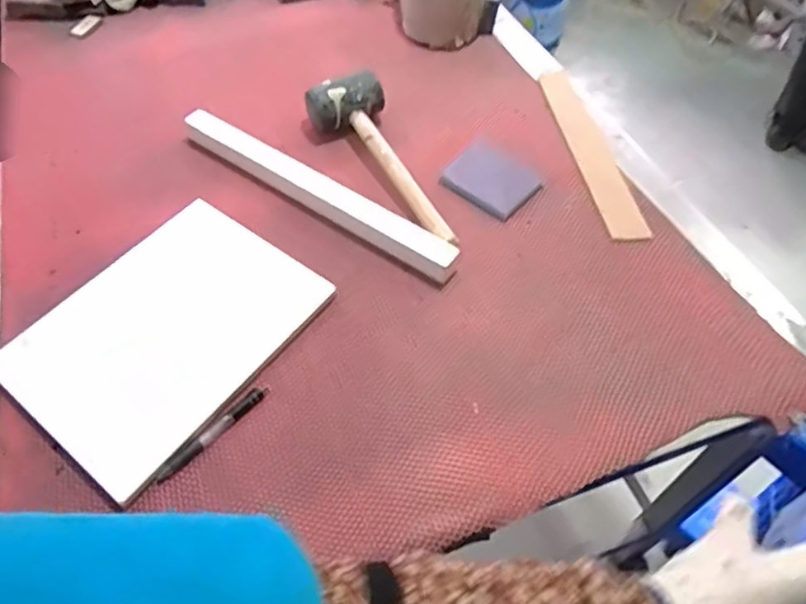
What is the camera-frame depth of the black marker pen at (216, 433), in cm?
67.0
